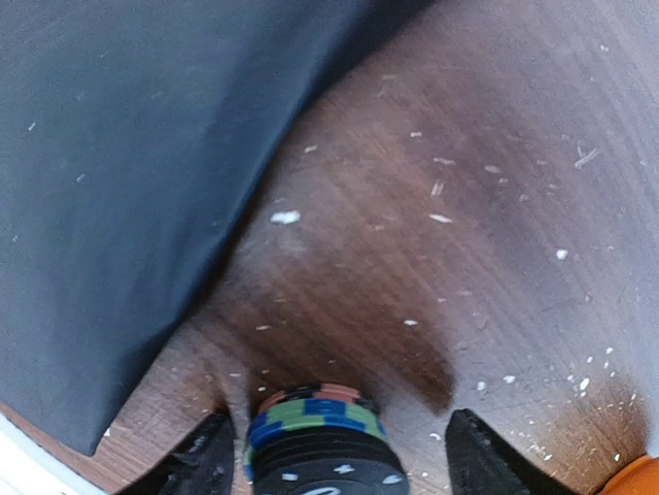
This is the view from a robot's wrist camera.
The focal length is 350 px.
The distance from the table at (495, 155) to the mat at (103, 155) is 8.6 cm.
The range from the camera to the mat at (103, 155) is 6.2 cm.
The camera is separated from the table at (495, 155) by 7.1 cm.
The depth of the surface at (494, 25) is 6.1 cm.
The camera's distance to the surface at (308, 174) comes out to 7.0 cm.
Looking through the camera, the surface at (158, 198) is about 6.6 cm away.
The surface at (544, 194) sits 7.5 cm from the camera.
